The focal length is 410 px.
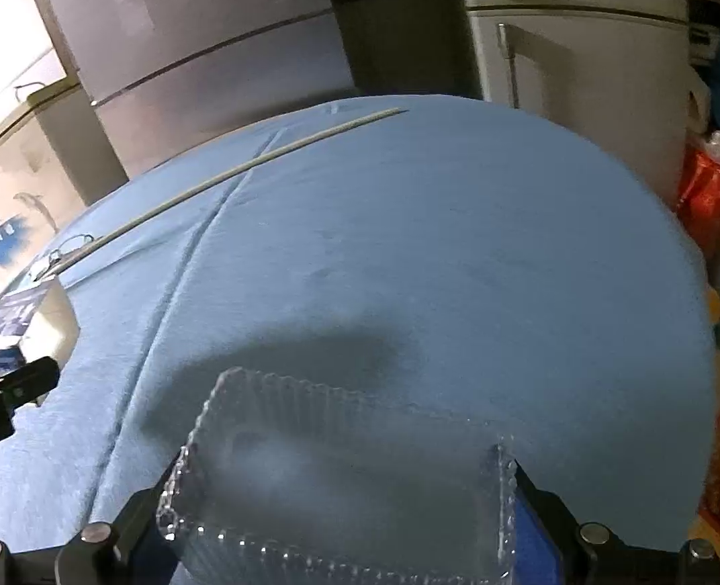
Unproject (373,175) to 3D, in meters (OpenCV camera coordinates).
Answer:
(0.013, -0.105, 0.362)

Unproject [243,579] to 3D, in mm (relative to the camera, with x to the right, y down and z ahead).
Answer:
(-27, 67, 77)

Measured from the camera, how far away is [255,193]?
42.8 cm

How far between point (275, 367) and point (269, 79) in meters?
0.660

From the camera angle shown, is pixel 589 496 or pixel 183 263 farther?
pixel 183 263

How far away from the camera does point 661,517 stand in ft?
0.417

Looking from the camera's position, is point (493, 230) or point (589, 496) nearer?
point (589, 496)

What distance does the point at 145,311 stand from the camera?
1.002ft

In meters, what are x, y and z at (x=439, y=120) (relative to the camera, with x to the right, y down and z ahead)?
(0.094, -0.203, 0.449)

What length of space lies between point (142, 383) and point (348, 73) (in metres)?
0.668

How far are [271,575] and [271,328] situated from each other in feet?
0.626

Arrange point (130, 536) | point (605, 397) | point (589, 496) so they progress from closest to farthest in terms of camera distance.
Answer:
point (130, 536)
point (589, 496)
point (605, 397)

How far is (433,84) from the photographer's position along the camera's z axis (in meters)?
1.300

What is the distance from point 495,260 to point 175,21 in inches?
28.98

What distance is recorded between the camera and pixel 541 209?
0.269m

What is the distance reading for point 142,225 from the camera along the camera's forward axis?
0.474 meters

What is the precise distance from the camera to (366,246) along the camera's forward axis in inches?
11.19

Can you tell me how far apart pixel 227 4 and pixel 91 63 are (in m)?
0.314

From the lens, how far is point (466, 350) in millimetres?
212

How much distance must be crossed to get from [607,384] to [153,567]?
0.203 metres

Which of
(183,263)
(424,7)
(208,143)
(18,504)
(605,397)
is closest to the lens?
(605,397)

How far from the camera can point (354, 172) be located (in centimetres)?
38.5

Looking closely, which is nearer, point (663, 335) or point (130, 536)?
point (130, 536)
